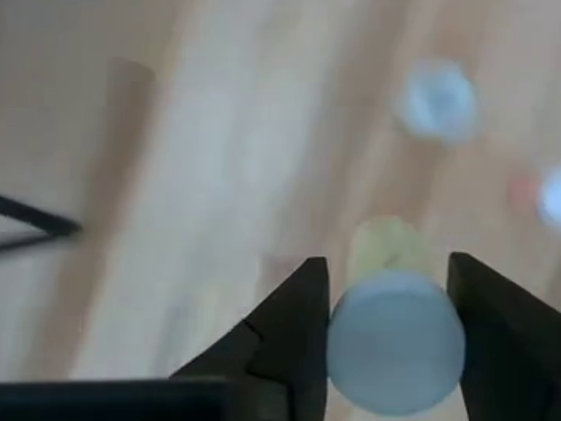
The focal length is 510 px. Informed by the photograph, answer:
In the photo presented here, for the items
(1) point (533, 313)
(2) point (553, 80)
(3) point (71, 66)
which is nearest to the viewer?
(1) point (533, 313)

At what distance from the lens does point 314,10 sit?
0.297m

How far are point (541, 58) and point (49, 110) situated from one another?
30.0 cm

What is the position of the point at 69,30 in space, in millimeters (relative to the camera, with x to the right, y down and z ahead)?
(-127, -110, 318)

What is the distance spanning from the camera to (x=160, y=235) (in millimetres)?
323

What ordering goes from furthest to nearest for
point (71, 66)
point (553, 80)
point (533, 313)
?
point (71, 66) → point (553, 80) → point (533, 313)

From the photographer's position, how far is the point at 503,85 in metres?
0.285

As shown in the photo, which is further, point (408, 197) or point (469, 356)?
point (408, 197)

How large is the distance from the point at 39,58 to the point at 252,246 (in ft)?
0.569

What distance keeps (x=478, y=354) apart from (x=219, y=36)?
0.874 ft

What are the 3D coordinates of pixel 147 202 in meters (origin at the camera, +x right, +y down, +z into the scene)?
(-0.080, -0.005, 0.322)

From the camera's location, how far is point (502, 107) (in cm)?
28.7

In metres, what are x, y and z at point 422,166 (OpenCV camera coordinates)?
(0.086, -0.026, 0.297)

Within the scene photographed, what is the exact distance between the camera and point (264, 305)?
0.082 m

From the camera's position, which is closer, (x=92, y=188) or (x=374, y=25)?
(x=374, y=25)

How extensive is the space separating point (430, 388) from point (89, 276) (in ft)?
0.924

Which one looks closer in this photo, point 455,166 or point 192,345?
point 455,166

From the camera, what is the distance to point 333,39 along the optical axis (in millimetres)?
297

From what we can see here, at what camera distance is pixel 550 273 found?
0.958ft

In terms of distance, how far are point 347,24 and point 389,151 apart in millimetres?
79

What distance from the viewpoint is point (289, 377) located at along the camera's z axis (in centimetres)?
6.9

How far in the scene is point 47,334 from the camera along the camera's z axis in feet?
1.112
